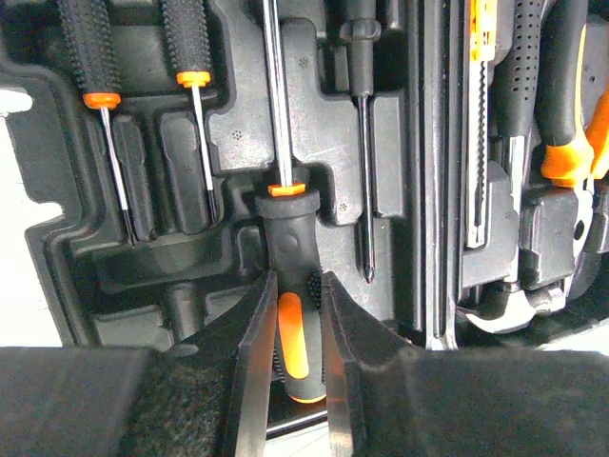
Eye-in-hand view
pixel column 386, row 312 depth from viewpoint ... 17.1 centimeters
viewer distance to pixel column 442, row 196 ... 16.1 centimeters
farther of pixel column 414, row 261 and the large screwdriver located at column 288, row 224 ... Pixel column 414, row 261
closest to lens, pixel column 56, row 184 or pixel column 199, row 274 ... Pixel column 56, row 184
